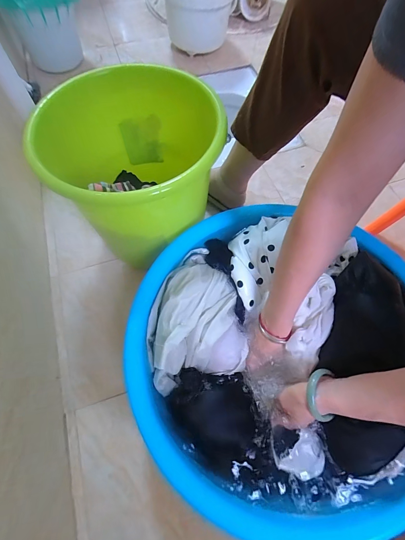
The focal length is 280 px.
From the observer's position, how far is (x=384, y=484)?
0.362 metres

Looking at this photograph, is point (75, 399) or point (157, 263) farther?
point (75, 399)

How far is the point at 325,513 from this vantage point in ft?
1.157

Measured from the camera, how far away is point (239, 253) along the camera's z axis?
0.482 metres

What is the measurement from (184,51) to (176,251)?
3.060 ft

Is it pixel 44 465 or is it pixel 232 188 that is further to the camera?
pixel 232 188

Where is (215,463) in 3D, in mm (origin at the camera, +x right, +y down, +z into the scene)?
(18, 262, 379)

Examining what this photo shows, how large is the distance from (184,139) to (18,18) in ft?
2.133

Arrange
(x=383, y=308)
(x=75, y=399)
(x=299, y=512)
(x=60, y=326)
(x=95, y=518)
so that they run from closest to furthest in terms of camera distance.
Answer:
1. (x=299, y=512)
2. (x=383, y=308)
3. (x=95, y=518)
4. (x=75, y=399)
5. (x=60, y=326)

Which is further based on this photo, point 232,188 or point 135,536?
point 232,188

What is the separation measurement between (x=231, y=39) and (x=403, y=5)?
1.089 metres

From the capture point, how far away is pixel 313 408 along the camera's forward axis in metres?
0.372

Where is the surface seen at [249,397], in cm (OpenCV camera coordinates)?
(7.0, 19.1, 41.6)

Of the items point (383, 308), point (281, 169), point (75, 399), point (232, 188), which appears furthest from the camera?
point (281, 169)

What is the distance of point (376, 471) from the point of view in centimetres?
36.6

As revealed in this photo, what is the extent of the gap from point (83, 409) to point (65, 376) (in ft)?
0.251

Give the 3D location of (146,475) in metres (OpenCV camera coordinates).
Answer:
(-0.099, 0.365, 0.498)

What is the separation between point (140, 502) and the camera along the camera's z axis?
47.9cm

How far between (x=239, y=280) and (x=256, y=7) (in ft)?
3.910

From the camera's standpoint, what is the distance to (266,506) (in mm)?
361

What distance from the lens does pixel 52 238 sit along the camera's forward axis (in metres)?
0.702

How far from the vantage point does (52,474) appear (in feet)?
1.442

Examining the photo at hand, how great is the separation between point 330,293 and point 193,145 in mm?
475
